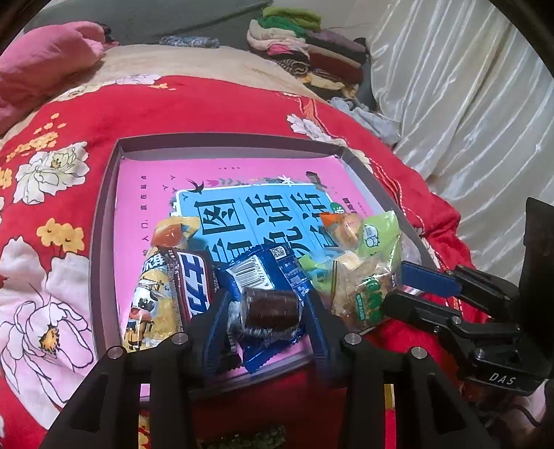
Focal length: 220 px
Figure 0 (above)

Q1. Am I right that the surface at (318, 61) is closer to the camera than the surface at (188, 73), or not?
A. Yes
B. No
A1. B

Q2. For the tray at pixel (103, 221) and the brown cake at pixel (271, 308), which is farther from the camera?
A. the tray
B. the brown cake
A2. A

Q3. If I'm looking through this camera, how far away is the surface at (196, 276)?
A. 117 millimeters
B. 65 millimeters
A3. A

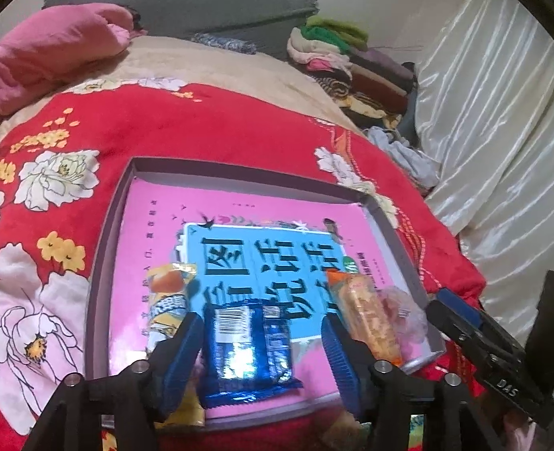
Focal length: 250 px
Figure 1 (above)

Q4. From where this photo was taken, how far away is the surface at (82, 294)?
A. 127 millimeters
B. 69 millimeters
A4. A

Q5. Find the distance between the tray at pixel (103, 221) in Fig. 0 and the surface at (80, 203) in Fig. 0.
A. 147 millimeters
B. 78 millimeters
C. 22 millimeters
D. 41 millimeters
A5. D

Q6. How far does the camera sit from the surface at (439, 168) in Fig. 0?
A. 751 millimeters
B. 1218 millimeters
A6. B

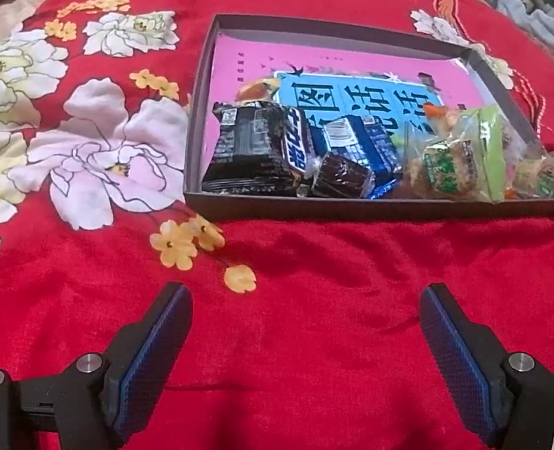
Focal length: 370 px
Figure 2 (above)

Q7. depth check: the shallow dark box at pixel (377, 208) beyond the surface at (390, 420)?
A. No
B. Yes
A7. B

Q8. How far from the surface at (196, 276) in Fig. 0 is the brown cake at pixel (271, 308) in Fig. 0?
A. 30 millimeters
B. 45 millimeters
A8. B

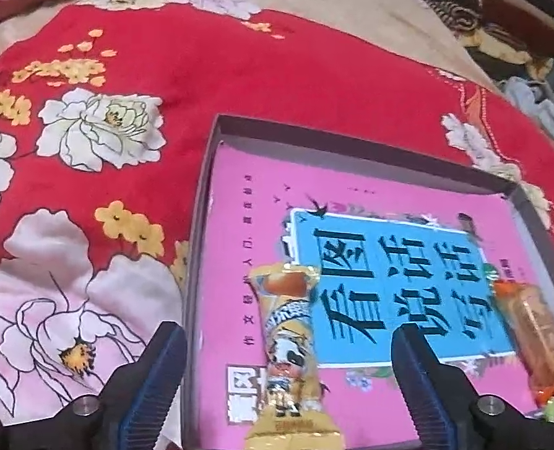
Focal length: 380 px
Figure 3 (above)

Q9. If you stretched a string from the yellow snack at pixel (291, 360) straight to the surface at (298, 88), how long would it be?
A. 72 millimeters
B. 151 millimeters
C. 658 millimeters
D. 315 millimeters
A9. D

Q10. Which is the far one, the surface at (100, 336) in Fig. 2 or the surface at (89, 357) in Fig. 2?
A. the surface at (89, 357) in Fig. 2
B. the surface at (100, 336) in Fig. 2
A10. B

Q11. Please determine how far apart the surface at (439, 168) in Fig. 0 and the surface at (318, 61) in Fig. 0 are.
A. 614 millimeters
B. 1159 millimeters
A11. B

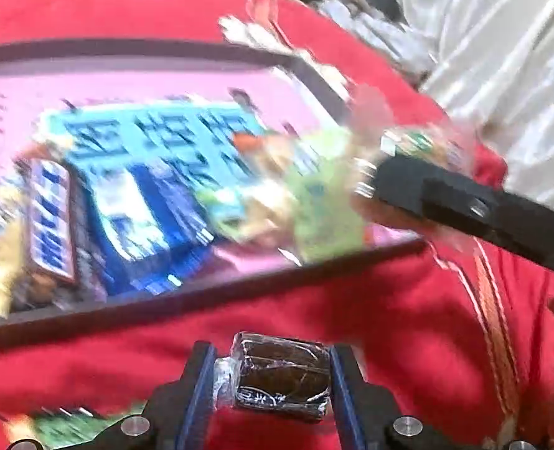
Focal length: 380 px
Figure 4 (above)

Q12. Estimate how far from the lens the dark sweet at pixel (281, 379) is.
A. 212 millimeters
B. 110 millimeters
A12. B

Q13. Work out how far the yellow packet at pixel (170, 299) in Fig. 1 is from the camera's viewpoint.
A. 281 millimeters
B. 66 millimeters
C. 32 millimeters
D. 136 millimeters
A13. D

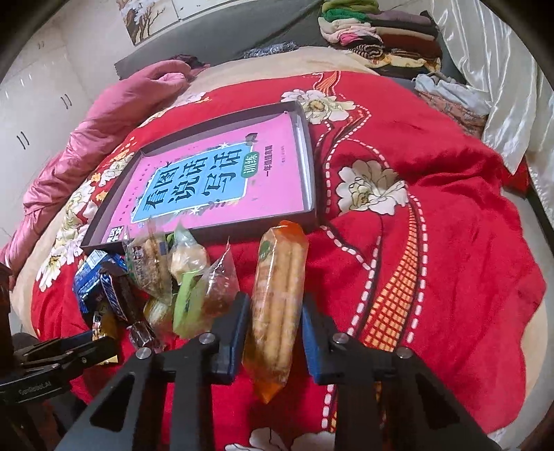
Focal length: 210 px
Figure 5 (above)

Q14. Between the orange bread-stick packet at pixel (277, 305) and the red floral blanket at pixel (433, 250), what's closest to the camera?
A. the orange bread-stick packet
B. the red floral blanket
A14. A

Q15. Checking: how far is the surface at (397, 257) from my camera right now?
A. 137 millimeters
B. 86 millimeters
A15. A

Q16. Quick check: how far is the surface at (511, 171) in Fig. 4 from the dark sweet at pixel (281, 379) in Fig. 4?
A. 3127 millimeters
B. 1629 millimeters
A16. B

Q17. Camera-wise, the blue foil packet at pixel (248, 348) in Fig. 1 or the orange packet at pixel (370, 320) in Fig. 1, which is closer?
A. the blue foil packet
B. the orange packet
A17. A

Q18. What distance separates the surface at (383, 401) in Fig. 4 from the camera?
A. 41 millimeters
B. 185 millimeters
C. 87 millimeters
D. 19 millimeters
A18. C

